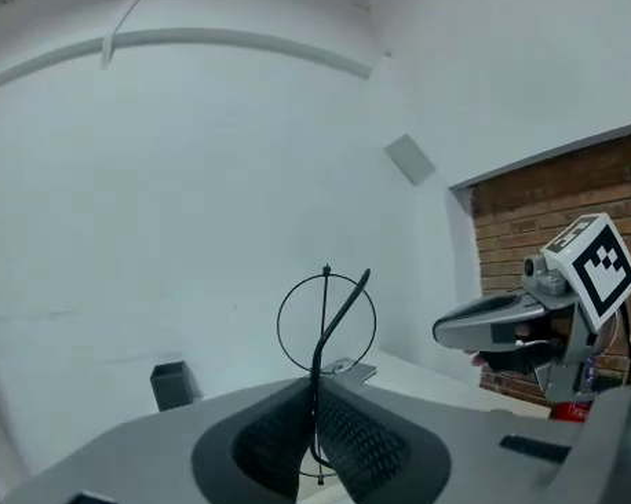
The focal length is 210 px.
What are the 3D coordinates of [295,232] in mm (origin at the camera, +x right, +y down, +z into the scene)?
(-69, -70, 721)

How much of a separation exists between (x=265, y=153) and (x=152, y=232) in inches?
18.10

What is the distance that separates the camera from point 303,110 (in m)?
0.820

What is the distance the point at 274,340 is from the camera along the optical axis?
63.4 centimetres

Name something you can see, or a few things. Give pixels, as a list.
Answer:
- thin-framed glasses (324, 318)

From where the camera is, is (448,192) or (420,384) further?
(448,192)

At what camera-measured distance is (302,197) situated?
753mm

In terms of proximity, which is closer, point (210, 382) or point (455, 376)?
point (210, 382)

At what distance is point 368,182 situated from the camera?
2.970 feet

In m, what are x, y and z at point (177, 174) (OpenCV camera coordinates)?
(-0.438, -0.260, 0.585)

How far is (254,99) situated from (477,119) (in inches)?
37.79

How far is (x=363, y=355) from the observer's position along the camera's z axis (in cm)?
75.5

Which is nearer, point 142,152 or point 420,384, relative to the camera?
point 420,384

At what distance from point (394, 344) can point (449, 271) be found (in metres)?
0.424

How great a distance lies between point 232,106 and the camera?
690 mm

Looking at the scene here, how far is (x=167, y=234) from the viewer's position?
0.552 meters

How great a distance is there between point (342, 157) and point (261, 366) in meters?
0.873

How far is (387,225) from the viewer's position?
36.09 inches
